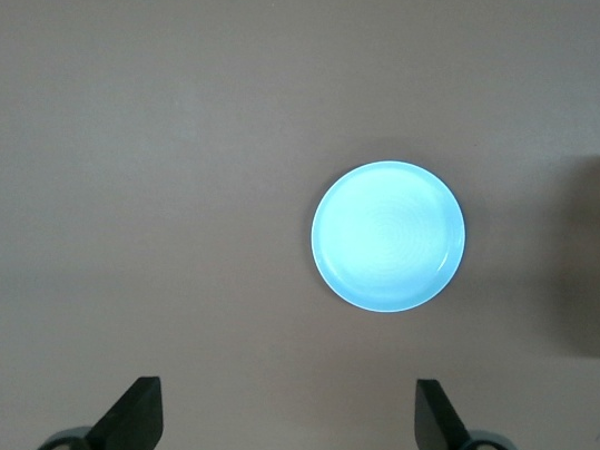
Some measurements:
I want to know how far point (196, 231) is from the camera. (in metres) Round it.
0.56
How distant is point (443, 446) from point (146, 244), in metres? Round it.
0.51
Would point (599, 390) be farther from the viewpoint than point (443, 446)? (Y/N)
Y.
How far away from the viewer does point (532, 23) sit, in metres? Round it.
0.49
